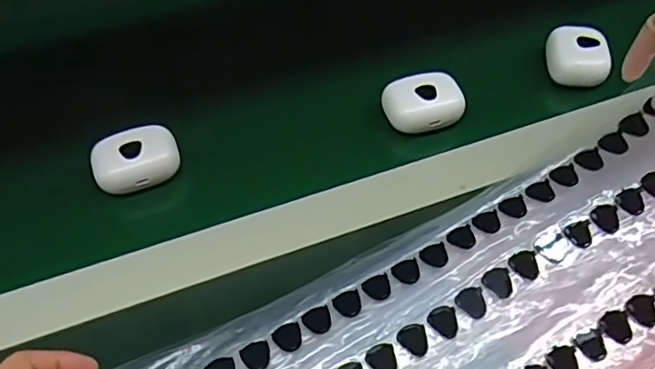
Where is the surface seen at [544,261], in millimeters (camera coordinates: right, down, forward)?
(123, 44, 333)

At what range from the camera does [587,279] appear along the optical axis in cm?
32.7

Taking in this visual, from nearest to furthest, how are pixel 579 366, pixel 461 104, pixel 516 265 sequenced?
pixel 579 366, pixel 516 265, pixel 461 104

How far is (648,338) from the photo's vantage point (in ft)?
1.007

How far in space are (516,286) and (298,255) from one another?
134 millimetres

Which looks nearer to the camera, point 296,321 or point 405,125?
point 296,321

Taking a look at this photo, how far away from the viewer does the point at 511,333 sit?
0.311 meters

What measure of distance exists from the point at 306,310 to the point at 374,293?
40 mm

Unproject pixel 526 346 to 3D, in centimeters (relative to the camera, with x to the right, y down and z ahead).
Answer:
(10.4, 8.4, 30.5)

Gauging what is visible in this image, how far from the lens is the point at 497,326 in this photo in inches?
12.39

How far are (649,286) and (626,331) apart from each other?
0.030 meters

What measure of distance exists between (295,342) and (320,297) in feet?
0.103

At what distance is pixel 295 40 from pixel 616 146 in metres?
0.703

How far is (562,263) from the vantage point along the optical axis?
333 mm

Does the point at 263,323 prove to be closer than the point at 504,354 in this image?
No

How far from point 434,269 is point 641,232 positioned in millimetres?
122

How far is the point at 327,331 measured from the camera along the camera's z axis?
0.324 meters

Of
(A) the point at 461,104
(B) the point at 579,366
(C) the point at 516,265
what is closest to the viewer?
(B) the point at 579,366

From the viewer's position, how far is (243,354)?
31.8cm

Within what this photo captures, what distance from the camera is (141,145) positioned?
417 mm

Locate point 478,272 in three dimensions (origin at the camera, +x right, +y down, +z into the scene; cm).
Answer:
(8.6, 5.0, 33.2)

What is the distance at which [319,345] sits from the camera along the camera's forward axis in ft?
1.047

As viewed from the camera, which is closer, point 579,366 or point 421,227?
point 579,366
